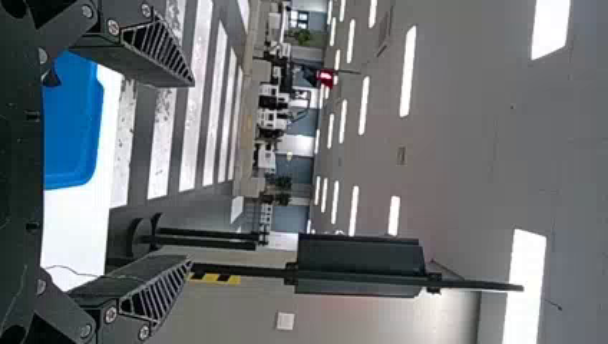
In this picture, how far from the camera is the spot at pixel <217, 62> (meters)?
I'd say 4.11 m.

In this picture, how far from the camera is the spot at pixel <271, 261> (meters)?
I'd say 2.68 m.

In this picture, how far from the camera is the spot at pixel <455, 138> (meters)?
I'd say 3.07 m.

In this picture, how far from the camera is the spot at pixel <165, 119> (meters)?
I'd say 2.63 m.

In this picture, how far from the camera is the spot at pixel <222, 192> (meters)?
I'd say 5.51 m.

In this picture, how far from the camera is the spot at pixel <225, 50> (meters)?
I'd say 4.55 m.

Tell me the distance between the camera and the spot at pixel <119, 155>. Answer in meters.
The camera is 1.95 m from the spot at pixel <119, 155>.

